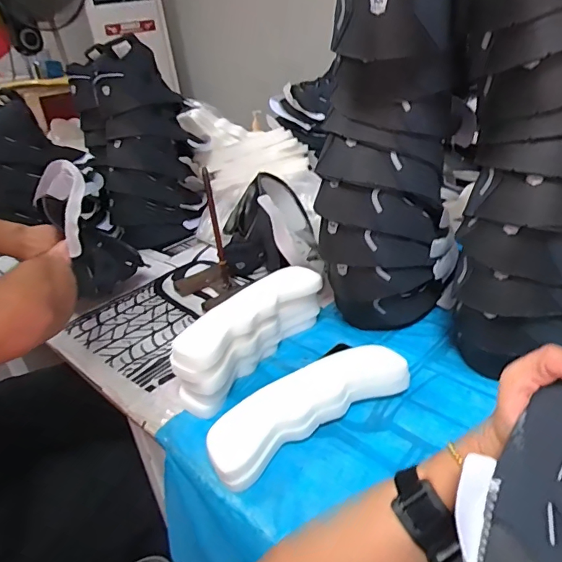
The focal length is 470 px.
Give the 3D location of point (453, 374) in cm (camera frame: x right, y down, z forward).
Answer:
(23.6, 12.8, 63.6)

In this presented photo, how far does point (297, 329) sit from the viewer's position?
0.752m

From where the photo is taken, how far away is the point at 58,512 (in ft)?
2.547

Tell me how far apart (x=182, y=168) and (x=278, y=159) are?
25.3 cm

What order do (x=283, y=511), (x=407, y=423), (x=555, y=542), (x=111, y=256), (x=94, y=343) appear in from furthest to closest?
1. (x=111, y=256)
2. (x=94, y=343)
3. (x=407, y=423)
4. (x=283, y=511)
5. (x=555, y=542)

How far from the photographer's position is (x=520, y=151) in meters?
0.480

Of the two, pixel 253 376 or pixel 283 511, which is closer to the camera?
pixel 283 511

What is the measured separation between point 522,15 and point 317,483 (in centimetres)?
50.8

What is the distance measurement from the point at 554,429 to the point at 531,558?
82 mm

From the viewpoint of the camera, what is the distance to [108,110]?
109.9 cm

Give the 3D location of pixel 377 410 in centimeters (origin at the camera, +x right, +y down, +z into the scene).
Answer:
(12.3, 16.5, 59.1)

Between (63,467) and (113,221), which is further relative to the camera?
(113,221)

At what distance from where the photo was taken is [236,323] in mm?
639

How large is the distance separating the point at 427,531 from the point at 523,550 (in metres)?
0.067

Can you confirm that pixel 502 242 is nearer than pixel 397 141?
Yes

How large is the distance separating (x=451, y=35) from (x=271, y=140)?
2.515ft

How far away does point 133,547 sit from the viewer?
84.3 centimetres

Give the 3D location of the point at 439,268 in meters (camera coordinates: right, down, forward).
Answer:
(0.244, -0.020, 0.716)

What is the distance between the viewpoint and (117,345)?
82.0 cm

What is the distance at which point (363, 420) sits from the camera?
58.0cm

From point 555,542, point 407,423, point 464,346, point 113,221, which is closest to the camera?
point 555,542

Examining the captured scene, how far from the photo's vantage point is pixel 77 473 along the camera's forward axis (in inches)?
33.92

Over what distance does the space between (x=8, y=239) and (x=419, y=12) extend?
0.880 meters
